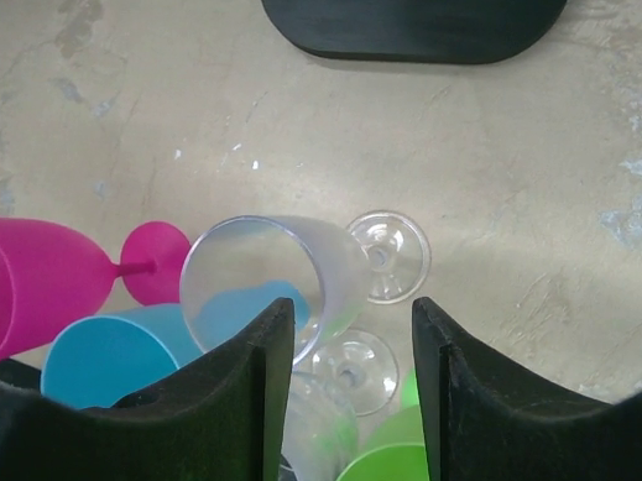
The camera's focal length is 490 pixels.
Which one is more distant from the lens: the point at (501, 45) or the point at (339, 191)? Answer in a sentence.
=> That's the point at (339, 191).
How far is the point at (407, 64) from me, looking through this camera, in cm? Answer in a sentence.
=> I'd say 35.0 cm.
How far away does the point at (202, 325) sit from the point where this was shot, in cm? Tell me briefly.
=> Depth: 17.1 cm.
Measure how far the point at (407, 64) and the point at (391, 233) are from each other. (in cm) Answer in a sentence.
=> That's roughly 12.2 cm.
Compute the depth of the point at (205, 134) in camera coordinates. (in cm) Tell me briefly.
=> 40.5 cm.
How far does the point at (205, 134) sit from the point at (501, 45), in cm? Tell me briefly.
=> Approximately 23.4 cm.
